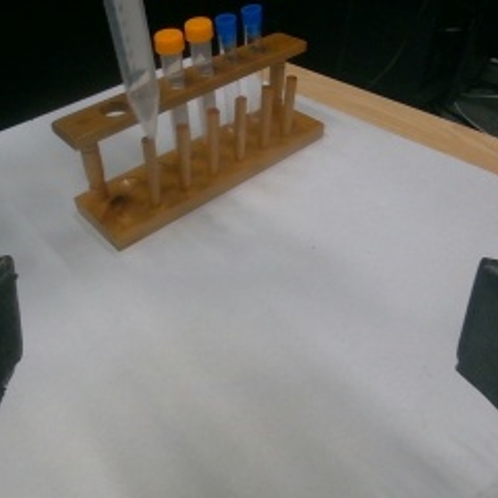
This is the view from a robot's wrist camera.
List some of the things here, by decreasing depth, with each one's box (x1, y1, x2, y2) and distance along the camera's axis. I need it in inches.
- blue capped tube: [241, 4, 264, 112]; 19.9 in
- clear plastic tube: [241, 4, 264, 52]; 14.8 in
- wooden test tube rack: [52, 33, 324, 249]; 14.2 in
- clear plastic tube: [214, 12, 243, 122]; 13.9 in
- blue capped tube: [214, 12, 237, 64]; 13.9 in
- clear plastic tube: [185, 17, 218, 133]; 13.2 in
- clear plastic tube: [154, 27, 189, 131]; 12.7 in

